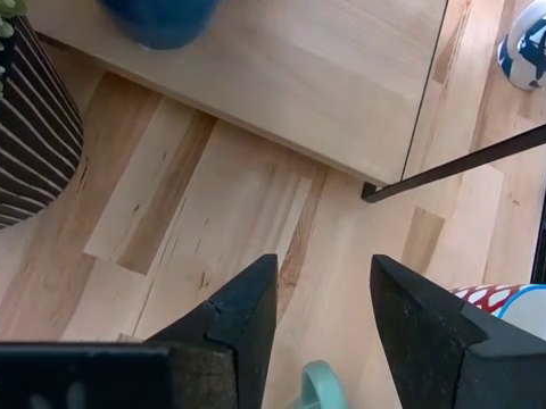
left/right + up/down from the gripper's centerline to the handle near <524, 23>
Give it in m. 0.203 meters right, 0.101 meters up
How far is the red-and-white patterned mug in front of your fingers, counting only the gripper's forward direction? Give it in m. about 0.094 meters
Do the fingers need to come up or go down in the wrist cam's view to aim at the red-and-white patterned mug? down
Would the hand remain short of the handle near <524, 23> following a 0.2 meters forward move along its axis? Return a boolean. true
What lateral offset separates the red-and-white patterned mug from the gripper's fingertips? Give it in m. 0.138 meters right
